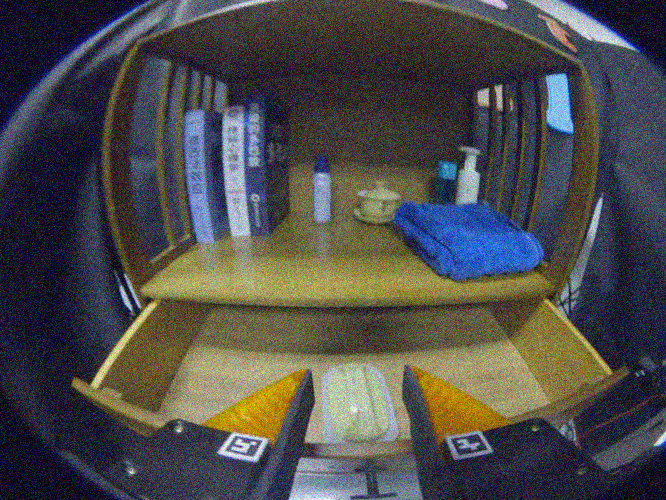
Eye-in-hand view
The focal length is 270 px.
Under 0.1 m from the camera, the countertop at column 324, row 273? No.
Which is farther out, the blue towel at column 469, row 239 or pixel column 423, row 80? pixel column 423, row 80
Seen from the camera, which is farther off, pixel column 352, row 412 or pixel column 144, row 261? pixel column 144, row 261
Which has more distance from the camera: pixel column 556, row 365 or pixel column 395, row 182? pixel column 395, row 182
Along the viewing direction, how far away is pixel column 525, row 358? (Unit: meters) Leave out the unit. 0.271
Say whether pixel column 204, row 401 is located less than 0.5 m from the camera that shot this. Yes.
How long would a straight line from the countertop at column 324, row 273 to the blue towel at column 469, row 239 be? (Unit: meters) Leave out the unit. 0.173
